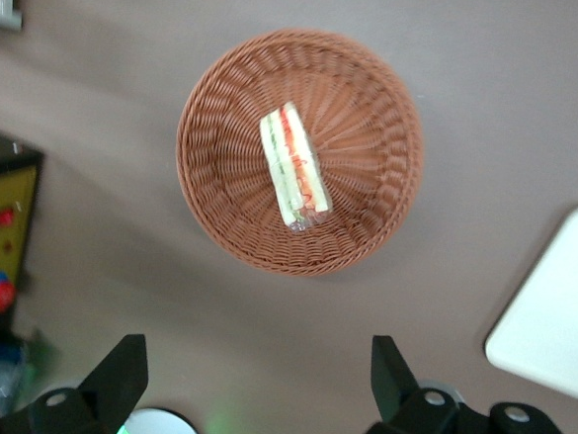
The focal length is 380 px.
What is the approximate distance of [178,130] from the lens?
46.0 cm

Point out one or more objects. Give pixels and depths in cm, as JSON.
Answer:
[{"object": "tray", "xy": [560, 311], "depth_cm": 53.8}, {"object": "sandwich", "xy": [293, 168], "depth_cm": 41.8}]

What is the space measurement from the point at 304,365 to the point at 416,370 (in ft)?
0.571

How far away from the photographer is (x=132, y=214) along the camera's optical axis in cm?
55.6

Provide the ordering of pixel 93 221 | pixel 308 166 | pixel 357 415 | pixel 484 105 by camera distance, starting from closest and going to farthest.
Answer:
pixel 308 166, pixel 484 105, pixel 93 221, pixel 357 415

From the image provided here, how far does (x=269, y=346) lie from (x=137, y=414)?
0.867 ft

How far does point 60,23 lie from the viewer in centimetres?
48.5

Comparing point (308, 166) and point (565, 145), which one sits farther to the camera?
point (565, 145)

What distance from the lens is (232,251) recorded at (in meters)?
0.499

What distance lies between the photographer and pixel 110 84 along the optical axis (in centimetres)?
50.2

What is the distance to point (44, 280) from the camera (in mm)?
605

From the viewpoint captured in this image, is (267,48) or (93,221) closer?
(267,48)

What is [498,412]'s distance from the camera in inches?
3.78

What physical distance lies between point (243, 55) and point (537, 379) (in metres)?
0.620

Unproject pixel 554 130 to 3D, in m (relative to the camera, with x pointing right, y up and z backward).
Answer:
(0.329, 0.106, -0.469)

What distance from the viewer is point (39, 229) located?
1.896ft

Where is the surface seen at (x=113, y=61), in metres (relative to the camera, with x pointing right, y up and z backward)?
(-0.227, 0.200, -0.493)

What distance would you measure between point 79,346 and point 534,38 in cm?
78.8
